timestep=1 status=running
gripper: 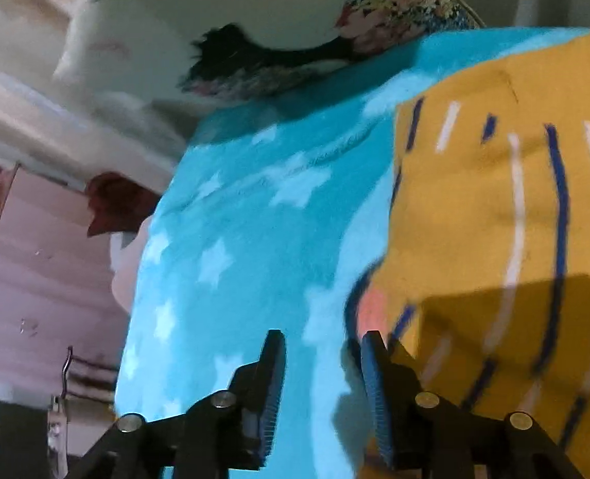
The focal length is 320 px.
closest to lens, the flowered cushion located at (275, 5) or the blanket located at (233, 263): The flowered cushion.
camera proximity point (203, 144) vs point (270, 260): Point (270, 260).
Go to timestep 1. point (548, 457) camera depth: 4.2 centimeters.
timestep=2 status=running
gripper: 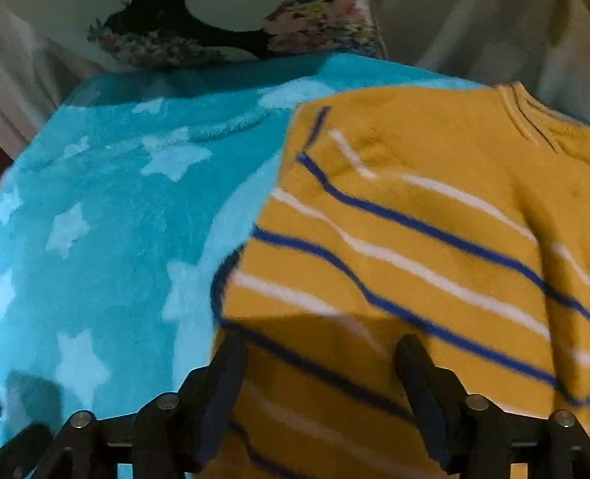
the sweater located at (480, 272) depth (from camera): 12.1 centimeters.
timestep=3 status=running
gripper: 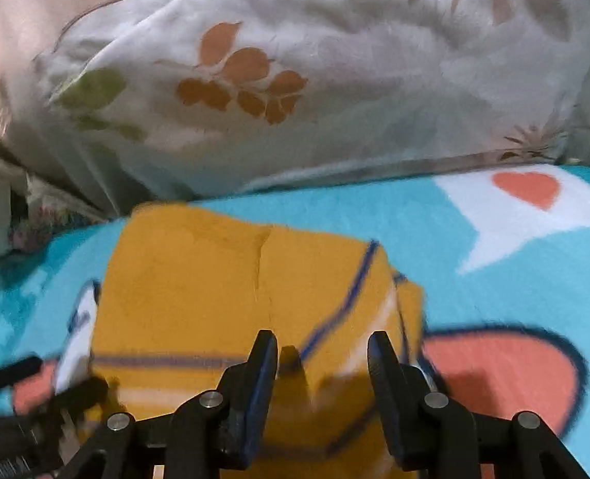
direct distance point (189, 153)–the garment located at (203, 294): 11.3 centimeters.
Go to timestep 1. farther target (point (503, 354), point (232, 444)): Point (503, 354).
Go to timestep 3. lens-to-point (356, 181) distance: 24.0 centimeters.
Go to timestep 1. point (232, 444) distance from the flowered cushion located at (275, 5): 22.5 centimeters.
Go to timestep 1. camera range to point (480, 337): 11.1 centimeters.
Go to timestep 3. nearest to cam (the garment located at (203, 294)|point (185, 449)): Point (185, 449).
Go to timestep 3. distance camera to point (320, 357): 13.7 centimeters.
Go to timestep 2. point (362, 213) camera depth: 14.4 centimeters.
